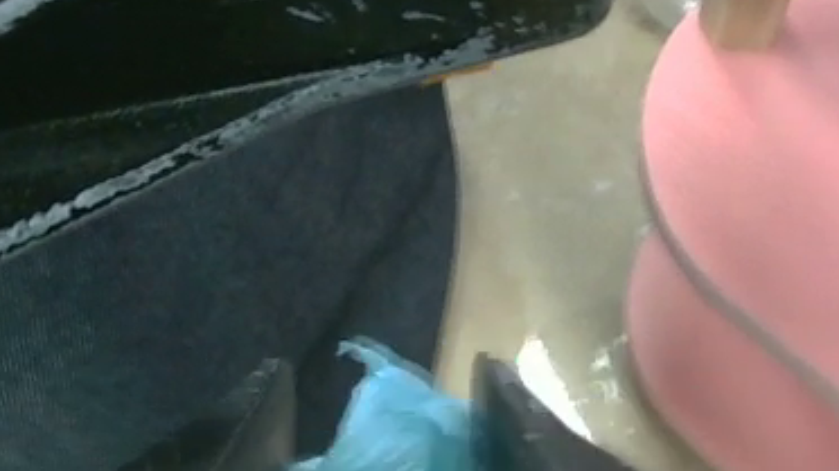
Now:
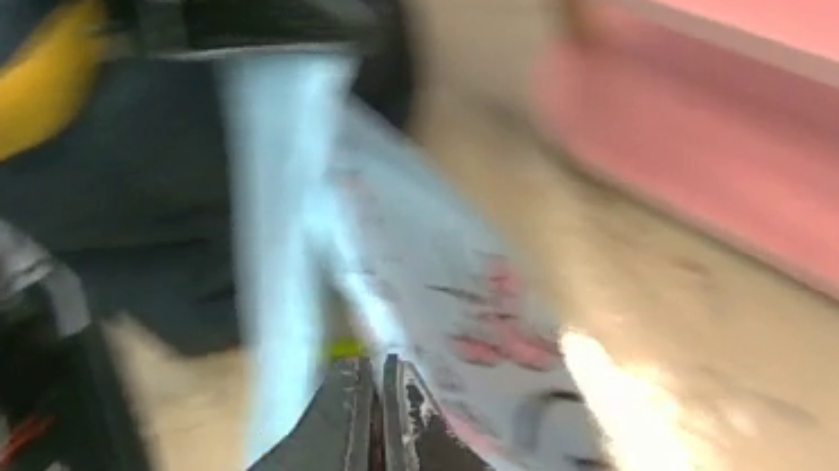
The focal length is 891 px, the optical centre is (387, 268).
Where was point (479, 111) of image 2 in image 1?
[602, 305]
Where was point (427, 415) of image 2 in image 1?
on the gripper
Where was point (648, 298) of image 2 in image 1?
out of view
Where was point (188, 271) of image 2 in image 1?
out of view
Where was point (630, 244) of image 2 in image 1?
out of view
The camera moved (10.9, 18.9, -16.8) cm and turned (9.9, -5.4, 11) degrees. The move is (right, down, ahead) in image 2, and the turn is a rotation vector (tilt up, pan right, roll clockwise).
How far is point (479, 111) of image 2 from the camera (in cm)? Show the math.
Match in image 1: (602, 305)
Lens distortion: small
Without the rotation = (602, 305) rotated by (-9.9, 5.4, -11) degrees = (716, 412)
Disparity in y = 412 − 111 = 301 px
Pixels from centre = 412 − 268 = 144 px
Depth = (focal length × move down − pixels from centre × move ahead) ÷ disparity = (891 × 18.9 − 144 × (-16.8)) ÷ 301 = (16839.9 − (-2419.2)) ÷ 301 = 19259.1 ÷ 301 = 64.0 cm
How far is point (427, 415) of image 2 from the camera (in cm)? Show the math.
Match in image 1: it moves with the camera, so can't triangulate
Depth by eye ≈ 11.4 cm
